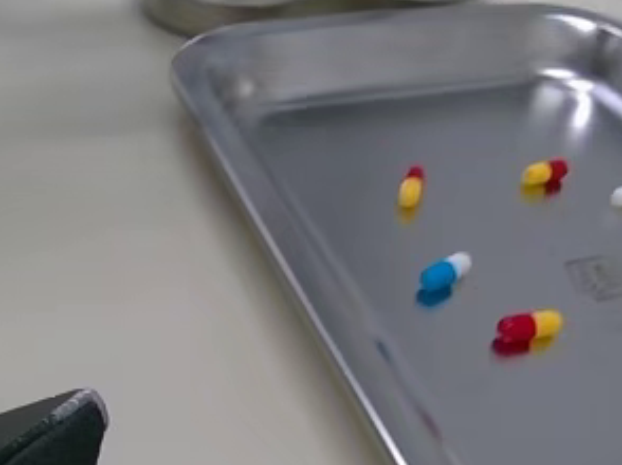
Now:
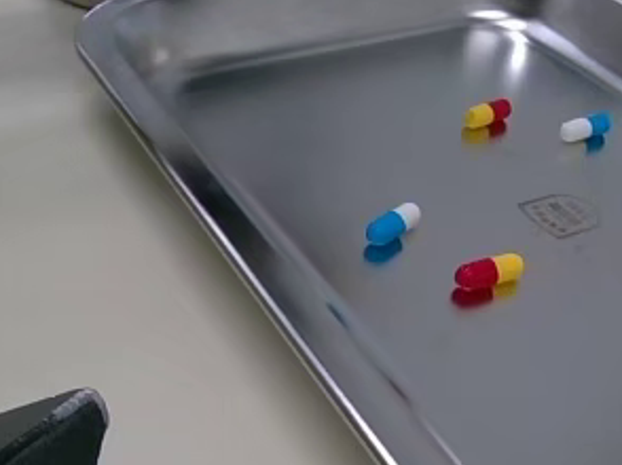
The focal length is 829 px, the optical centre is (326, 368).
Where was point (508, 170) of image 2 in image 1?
[558, 228]
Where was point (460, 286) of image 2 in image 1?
[501, 336]
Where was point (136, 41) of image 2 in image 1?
[224, 73]
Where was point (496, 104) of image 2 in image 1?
[554, 164]
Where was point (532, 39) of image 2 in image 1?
[596, 100]
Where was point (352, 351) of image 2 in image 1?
[395, 390]
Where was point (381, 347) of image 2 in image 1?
[422, 386]
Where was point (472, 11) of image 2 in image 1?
[542, 69]
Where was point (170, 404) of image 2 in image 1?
[226, 418]
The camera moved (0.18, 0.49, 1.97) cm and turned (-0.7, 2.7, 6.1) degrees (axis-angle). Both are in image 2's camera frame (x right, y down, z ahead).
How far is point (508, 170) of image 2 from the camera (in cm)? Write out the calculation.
In image 1: (558, 228)
Lens distortion: small
Without the rotation = (558, 228) rotated by (0.7, -2.7, -6.1) degrees = (500, 198)
Parallax in y = 198 - 170 = 28 px
Pixels from centre = 198 - 368 = -170 px
Depth = (focal length · move down - pixels from centre · move ahead) / parallax = (829 · 0.49 - (-170) · 1.97) / 28 = (406.21 - (-334.9)) / 28 = 741.11 / 28 = 26.5 cm
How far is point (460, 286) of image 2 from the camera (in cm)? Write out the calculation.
In image 1: (501, 336)
Lens distortion: small
Without the rotation = (501, 336) rotated by (0.7, -2.7, -6.1) degrees = (456, 310)
Parallax in y = 310 - 286 = 24 px
Pixels from centre = 310 - 368 = -58 px
Depth = (focal length · move down - pixels from centre · move ahead) / parallax = (829 · 0.49 - (-58) · 1.97) / 24 = (406.21 - (-114.26)) / 24 = 520.47 / 24 = 21.7 cm
